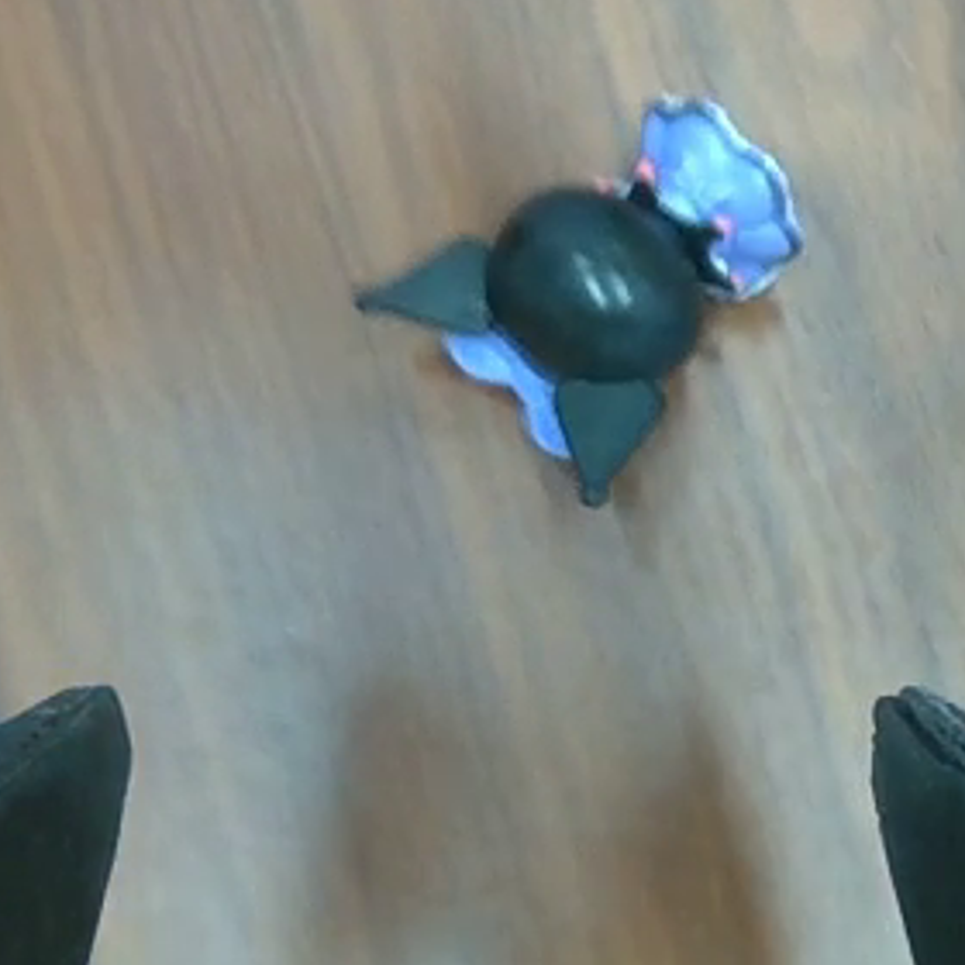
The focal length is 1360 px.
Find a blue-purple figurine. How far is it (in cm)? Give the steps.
Location: (580, 308)
Endpoints: (496, 383), (728, 119)
Apparent size = sqrt((728 - 496)^2 + (383 - 119)^2) = 351 px
Actual size ≈ 5.4 cm
Depth = focal length * actual size / apparent size = 1360 * 5.4 / 351 = 20.9 cm
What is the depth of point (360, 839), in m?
0.22
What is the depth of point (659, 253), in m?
0.20
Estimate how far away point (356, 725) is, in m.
0.23
